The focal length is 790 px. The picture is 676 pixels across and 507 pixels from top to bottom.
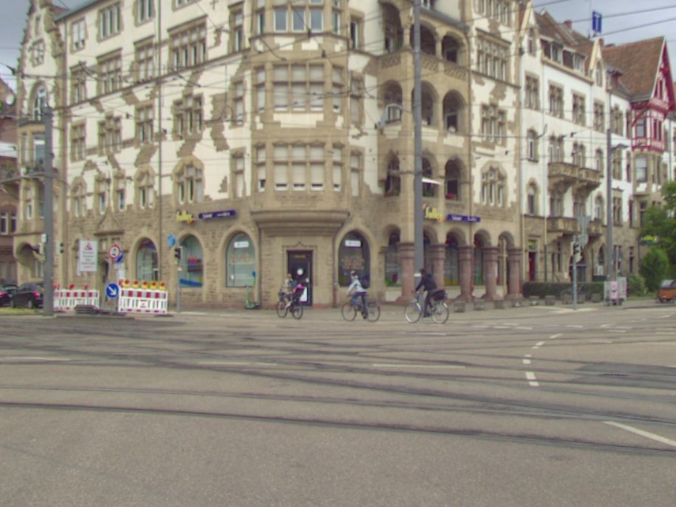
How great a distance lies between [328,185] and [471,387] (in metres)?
26.4

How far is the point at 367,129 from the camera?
132 feet

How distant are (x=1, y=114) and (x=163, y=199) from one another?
1211 inches

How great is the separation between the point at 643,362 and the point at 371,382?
5.48 m

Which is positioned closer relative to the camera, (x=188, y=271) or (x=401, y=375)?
(x=401, y=375)

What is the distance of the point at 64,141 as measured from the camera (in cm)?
5185

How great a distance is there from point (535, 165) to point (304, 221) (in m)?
22.2

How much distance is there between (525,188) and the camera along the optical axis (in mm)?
51315

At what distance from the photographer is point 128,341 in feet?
68.1

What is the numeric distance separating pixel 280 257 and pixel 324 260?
2.05 m

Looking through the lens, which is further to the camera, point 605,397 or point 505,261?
point 505,261

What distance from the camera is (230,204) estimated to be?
3989 cm

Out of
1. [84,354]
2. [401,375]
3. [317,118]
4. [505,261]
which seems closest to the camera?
[401,375]

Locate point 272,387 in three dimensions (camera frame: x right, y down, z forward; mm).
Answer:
(-904, 1823, 11022)

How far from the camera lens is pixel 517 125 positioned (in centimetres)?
4698

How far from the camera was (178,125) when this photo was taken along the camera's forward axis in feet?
143

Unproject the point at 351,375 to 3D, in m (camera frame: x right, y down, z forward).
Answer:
(0.22, 1.88, 12.51)

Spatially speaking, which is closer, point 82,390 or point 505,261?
point 82,390

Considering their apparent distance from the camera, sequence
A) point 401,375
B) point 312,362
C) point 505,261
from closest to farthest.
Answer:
point 401,375
point 312,362
point 505,261

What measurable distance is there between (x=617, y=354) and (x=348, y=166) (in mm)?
24978

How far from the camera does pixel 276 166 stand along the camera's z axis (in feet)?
120

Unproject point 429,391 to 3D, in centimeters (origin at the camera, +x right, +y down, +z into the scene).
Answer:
(122, 178, 1044)

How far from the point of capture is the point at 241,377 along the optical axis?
12.4 meters
